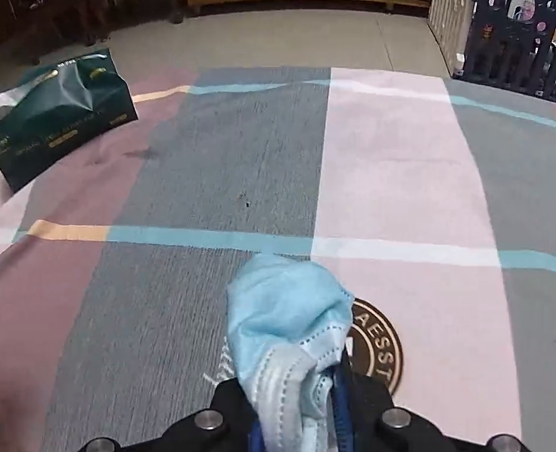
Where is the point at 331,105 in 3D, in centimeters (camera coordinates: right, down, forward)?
(5.1, -11.8, 33.8)

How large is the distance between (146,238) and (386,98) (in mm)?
265

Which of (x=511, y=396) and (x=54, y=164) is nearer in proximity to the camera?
(x=511, y=396)

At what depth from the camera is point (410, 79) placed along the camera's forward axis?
0.372m

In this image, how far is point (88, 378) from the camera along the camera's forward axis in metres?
0.188

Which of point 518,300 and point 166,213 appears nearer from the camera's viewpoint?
point 518,300

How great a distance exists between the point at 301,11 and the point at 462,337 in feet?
6.985

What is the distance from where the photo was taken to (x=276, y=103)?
0.346 meters

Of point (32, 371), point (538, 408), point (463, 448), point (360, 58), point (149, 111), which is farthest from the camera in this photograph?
point (360, 58)

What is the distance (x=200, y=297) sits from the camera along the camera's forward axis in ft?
0.719

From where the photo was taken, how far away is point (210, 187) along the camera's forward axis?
0.278 m

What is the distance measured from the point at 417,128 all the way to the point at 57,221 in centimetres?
33.1

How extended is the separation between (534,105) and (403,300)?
33.8 centimetres

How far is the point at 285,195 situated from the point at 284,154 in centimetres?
4.7

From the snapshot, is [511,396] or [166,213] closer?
[511,396]

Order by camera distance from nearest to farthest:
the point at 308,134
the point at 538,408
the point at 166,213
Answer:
the point at 538,408 → the point at 166,213 → the point at 308,134

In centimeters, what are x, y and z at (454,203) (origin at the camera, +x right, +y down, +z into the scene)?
(13.3, -1.9, 25.1)

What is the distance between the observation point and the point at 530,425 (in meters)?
0.145

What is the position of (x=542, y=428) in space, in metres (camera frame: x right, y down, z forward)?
(0.151, 0.113, 0.142)

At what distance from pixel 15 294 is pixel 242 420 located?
25.3 cm

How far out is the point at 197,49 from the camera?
5.342 ft

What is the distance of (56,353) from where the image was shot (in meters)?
0.199

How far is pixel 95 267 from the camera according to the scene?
0.785 feet
